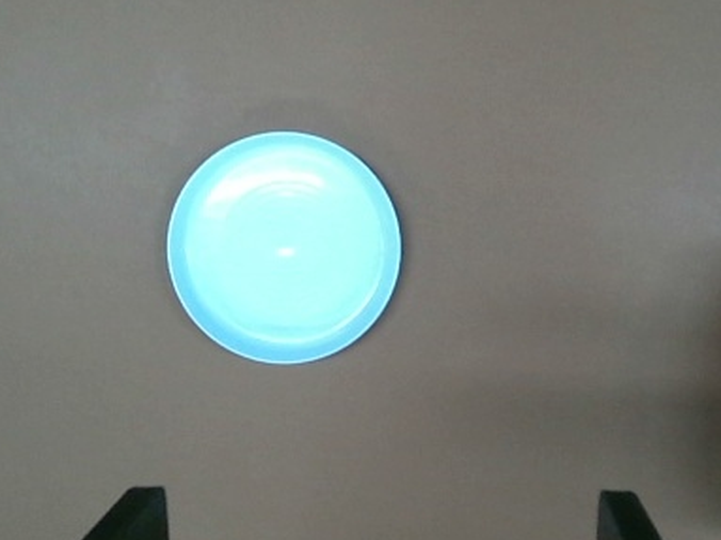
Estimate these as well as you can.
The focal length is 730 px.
Input: From this photo, how wide is the blue plate at [287, 247]? [millimeters] A rough figure will do.
Output: 187
Input: From this vantage point, how far off is the blue plate at [287, 247]? [millimeters] A rough figure will do.
Output: 592
